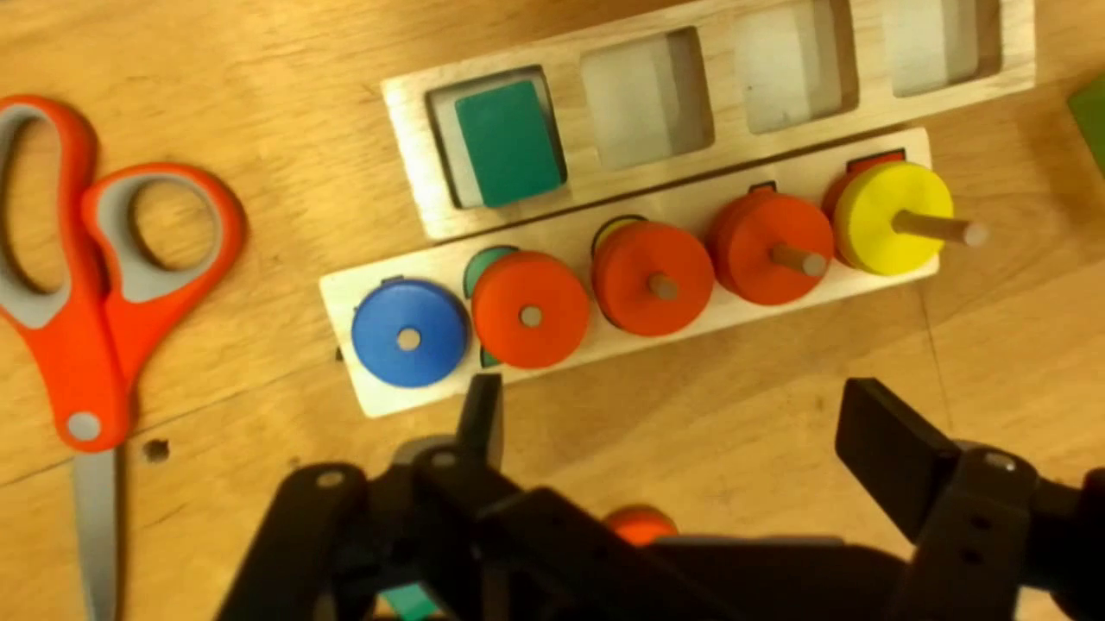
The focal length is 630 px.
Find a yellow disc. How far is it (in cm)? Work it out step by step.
Position in the image: (876, 219)
Opposite edges: (875, 274), (909, 162)
Span in pixels = sqrt((909 - 875)^2 + (274 - 162)^2) = 117 px
True span: about 3.6 cm
Depth = focal length * true span / span in pixels = 630 * 3.6 / 117 = 19.4 cm
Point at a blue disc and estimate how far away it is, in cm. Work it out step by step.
Position in the image: (409, 367)
Opposite edges: (366, 297), (455, 368)
Span in pixels = sqrt((455 - 366)^2 + (368 - 297)^2) = 114 px
True span: about 3.8 cm
Depth = focal length * true span / span in pixels = 630 * 3.8 / 114 = 21.0 cm
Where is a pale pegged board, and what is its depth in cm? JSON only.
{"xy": [383, 398], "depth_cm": 22.5}
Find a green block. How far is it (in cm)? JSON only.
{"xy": [509, 142], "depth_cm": 18.4}
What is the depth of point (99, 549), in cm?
23.6
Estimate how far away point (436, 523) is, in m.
0.112
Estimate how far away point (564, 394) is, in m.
0.244
